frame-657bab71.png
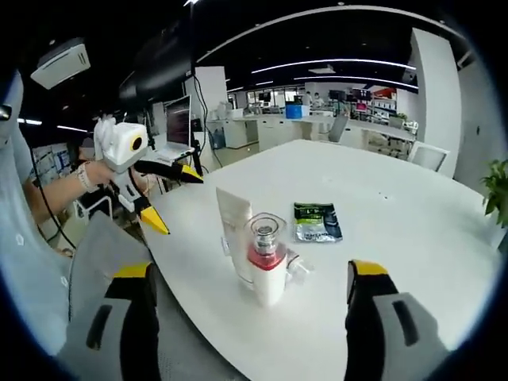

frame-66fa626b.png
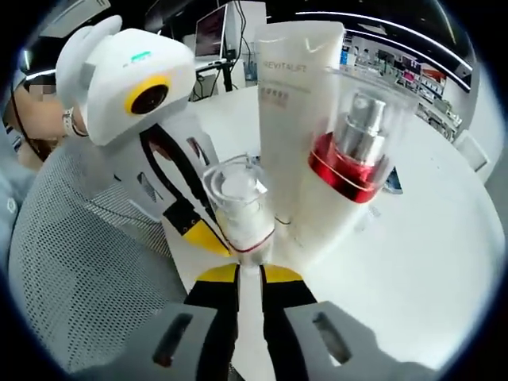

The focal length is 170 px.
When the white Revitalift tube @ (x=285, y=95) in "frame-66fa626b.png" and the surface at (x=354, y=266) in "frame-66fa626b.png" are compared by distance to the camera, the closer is the white Revitalift tube @ (x=285, y=95) in "frame-66fa626b.png".
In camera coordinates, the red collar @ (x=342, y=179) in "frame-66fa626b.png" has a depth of 0.062 meters.
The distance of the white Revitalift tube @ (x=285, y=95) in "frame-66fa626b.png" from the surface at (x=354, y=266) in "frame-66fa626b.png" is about 0.176 meters.
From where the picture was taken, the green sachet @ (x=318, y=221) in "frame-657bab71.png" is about 0.383 meters away.
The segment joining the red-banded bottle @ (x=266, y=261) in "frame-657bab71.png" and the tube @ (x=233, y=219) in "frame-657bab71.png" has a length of 0.062 meters.
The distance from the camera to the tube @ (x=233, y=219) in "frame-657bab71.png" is 0.191 meters.
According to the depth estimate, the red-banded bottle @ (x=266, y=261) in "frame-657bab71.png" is 0.165 meters from the camera.
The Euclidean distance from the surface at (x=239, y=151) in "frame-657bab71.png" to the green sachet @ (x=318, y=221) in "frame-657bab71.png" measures 3.346 meters.
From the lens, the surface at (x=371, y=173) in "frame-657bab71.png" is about 0.581 meters away.
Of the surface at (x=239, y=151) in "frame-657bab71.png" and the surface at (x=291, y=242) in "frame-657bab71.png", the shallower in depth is the surface at (x=291, y=242) in "frame-657bab71.png".
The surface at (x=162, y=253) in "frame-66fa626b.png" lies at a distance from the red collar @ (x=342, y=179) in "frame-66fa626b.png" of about 0.206 meters.
